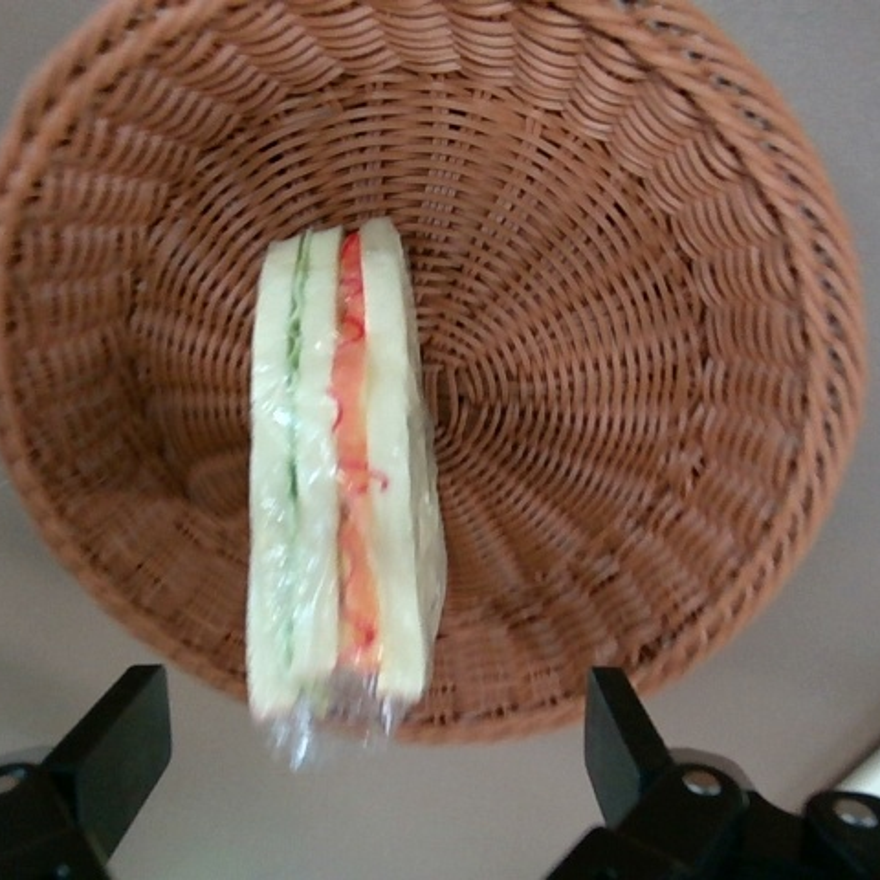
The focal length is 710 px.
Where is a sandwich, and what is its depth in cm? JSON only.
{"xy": [338, 495], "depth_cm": 20.6}
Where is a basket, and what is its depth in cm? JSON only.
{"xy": [633, 330], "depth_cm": 26.5}
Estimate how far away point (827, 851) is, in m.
0.091
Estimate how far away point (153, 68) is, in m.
0.204
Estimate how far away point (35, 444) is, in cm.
25.9
